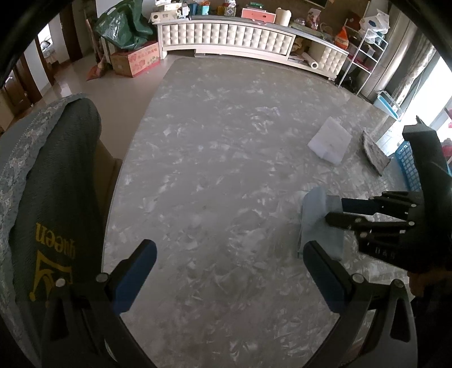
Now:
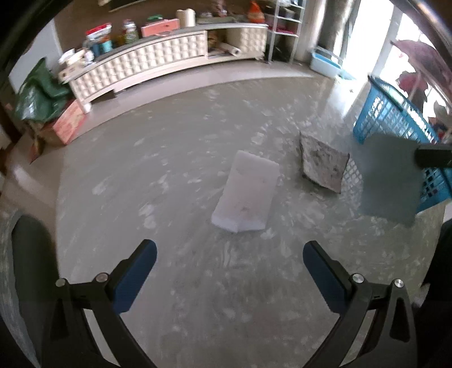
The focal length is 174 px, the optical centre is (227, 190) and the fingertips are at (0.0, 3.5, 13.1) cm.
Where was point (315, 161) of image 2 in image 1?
[369, 150]
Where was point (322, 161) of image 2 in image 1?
[374, 152]
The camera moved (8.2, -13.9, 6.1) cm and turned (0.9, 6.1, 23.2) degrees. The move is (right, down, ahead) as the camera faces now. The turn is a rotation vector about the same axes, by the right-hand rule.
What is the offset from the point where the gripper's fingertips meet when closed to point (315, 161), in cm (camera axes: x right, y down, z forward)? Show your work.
Same point in image 1: (369, 150)
Lens distortion: too large to triangulate
Estimated depth ≈ 22.5 cm
Right of the camera ≈ 12.6 cm
Down from the camera ≈ -4.1 cm
From the fingertips = (right, down, depth) − fingertips = (12.6, -4.1, 22.5) − (0.0, 3.5, 13.1) = (12.6, -7.6, 9.4) cm
Between the fingers? no
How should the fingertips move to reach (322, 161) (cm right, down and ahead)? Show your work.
Same point in image 1: (374, 152)
Lens distortion: too large to triangulate
Estimated depth ≈ 22.5 cm
Right of the camera ≈ 13.9 cm
Down from the camera ≈ -4.2 cm
From the fingertips = (right, down, depth) − fingertips = (13.9, -4.2, 22.5) − (0.0, 3.5, 13.1) = (13.9, -7.7, 9.4) cm
Between the fingers? no
